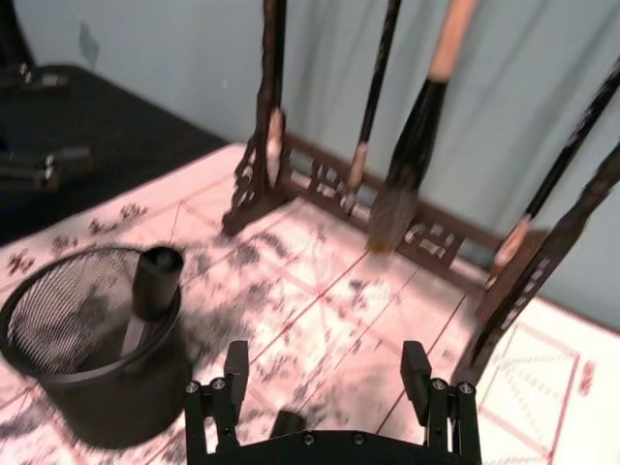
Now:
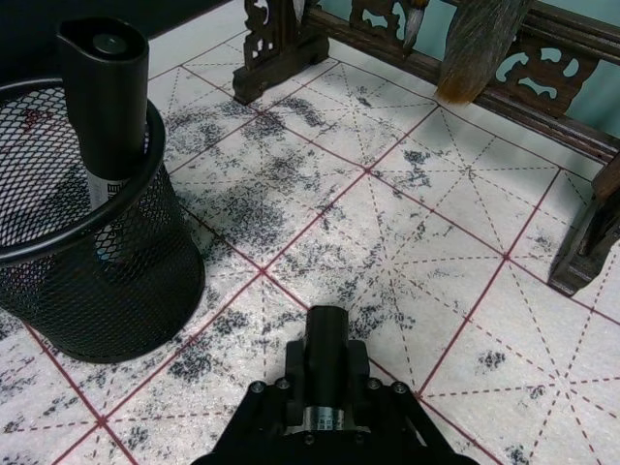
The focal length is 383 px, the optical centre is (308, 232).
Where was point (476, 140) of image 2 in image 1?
[403, 273]
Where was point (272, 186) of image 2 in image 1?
[248, 307]
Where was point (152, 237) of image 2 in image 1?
[165, 357]
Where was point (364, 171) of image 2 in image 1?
[318, 296]
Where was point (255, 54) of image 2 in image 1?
[239, 204]
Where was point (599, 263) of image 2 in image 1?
[479, 372]
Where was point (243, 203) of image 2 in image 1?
[225, 321]
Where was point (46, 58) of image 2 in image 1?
[74, 192]
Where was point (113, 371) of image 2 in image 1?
[120, 456]
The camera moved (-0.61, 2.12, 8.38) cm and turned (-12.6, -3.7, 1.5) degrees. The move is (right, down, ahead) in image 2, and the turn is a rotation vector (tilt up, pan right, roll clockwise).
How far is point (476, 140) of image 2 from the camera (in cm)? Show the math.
Same point in image 1: (403, 273)
Lens distortion: small
Corrected for the turn = (403, 273) rotated by (12.6, 3.7, -1.5) degrees = (430, 185)
Parallax in x = 430 - 476 = -46 px
Pixels from centre = 430 - 308 = 122 px
Depth = (focal length * move right - pixels from centre * move ahead) / parallax = (383 * (-0.61) - 122 * 8.38) / (-46) = (-233.63 - 1022.36) / (-46) = -1255.99 / (-46) = 27.3 cm
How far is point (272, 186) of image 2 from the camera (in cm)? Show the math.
Same point in image 1: (248, 307)
Lens distortion: small
Corrected for the turn = (248, 307) rotated by (12.6, 3.7, -1.5) degrees = (275, 223)
Parallax in y = 223 - 186 = 37 px
Pixels from centre = 223 - 232 = -9 px
Depth = (focal length * move down - pixels from centre * move ahead) / parallax = (383 * 2.12 - (-9) * 8.38) / 37 = (811.96 - (-75.42)) / 37 = 887.38 / 37 = 24.0 cm
